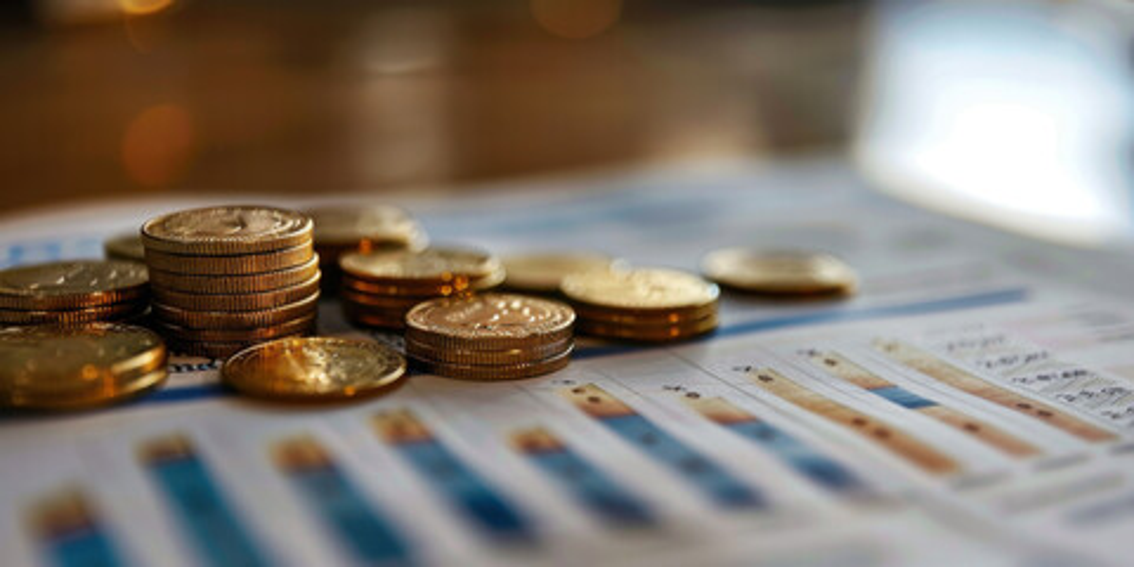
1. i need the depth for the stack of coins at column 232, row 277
271 mm.
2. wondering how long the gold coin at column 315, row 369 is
24 mm.
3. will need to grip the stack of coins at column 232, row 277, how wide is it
23 mm.
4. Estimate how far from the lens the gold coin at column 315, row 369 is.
263 mm.
